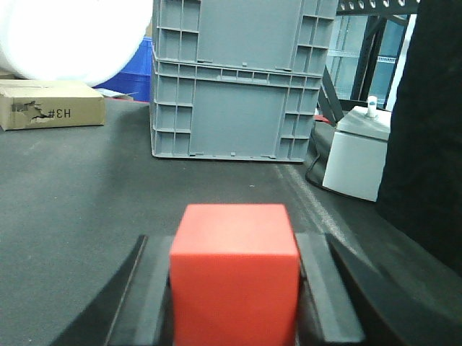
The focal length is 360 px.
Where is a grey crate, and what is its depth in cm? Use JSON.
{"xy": [232, 107], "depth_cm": 84.6}
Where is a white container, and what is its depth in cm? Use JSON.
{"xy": [356, 154], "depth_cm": 73.4}
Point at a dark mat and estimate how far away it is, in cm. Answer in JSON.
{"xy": [86, 201], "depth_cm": 62.6}
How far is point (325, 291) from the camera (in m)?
0.099
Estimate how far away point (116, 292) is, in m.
0.085
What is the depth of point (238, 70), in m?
0.811
